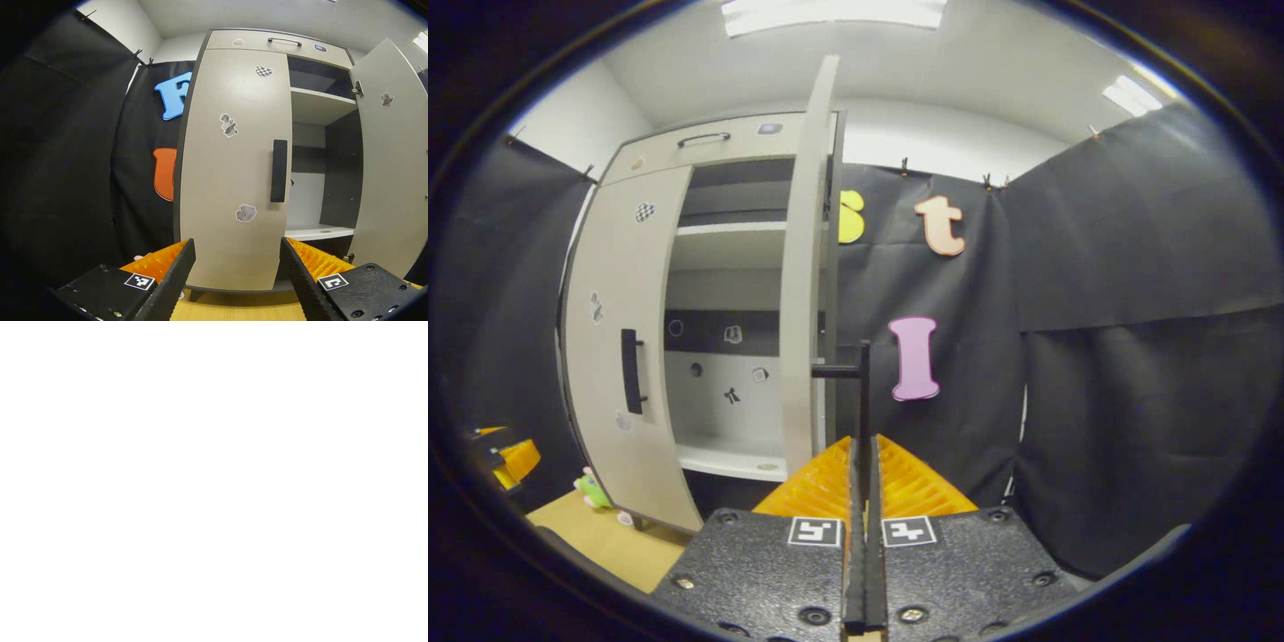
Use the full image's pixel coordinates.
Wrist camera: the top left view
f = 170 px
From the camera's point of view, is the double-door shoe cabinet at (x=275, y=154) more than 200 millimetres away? Yes.
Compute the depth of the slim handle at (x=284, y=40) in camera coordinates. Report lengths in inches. It's about 15.6 inches away.
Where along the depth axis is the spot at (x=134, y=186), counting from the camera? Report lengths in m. I'd say 0.819 metres.
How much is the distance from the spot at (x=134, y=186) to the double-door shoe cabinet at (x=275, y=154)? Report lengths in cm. Approximately 75.0 centimetres.
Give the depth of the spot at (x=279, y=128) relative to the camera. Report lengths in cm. The camera is 36.8 centimetres from the spot at (x=279, y=128).
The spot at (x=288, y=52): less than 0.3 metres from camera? No.
